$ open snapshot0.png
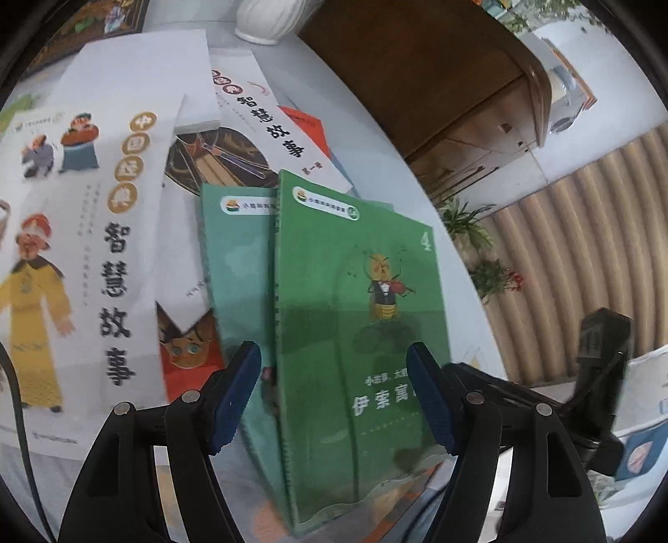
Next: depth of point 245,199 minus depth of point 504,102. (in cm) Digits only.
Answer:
-7.4
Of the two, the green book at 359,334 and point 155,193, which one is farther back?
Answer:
green book at 359,334
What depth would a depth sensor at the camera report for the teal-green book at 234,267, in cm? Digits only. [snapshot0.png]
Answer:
13.1
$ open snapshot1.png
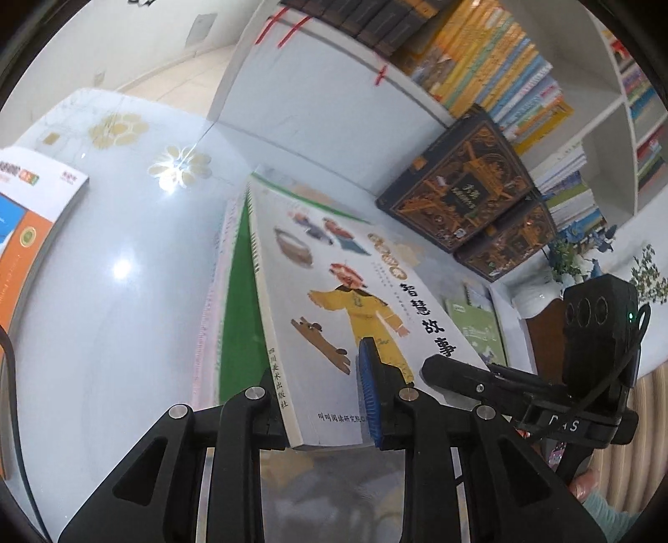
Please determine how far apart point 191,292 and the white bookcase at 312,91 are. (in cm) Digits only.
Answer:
27.6
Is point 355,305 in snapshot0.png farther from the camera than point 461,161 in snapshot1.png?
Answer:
no
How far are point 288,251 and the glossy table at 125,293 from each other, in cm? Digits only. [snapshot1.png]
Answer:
12.9
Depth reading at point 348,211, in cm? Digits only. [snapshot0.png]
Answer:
18.3
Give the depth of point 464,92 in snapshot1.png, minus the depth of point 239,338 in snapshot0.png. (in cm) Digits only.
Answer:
15.5
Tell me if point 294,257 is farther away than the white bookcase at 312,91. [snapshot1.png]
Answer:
no
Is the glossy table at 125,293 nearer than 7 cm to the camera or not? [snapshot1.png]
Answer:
no
